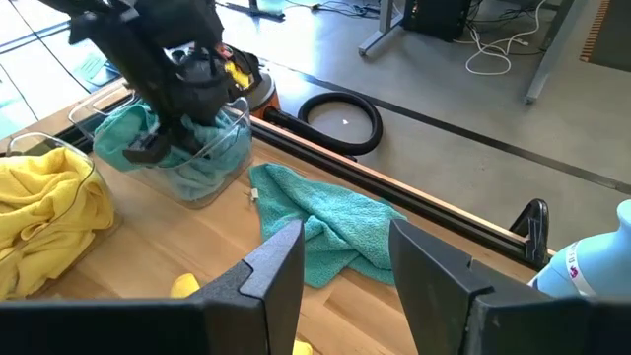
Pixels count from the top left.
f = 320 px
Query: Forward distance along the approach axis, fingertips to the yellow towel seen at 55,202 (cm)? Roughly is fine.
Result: Roughly 26 cm.
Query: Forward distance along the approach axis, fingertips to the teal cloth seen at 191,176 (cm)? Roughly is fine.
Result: Roughly 32 cm.
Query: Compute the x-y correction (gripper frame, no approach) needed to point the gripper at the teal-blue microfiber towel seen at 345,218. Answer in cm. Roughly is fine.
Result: You'd move 2 cm to the right and 15 cm down.
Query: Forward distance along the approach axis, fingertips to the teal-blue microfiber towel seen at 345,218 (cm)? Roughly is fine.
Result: Roughly 30 cm.
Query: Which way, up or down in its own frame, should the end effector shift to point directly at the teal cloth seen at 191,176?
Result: In the tool frame, the vertical direction toward the teal cloth seen at 191,176 is down.
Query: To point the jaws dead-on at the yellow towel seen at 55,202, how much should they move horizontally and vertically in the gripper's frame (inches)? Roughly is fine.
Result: The sideways and vertical offset from the gripper's axis to the yellow towel seen at 55,202 is 13 in to the left and 4 in down.
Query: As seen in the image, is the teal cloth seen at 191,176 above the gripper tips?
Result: Yes.
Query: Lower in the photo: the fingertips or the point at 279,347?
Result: The point at 279,347 is lower in the photo.
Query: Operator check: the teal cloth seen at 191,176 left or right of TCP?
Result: Left for the teal cloth seen at 191,176.
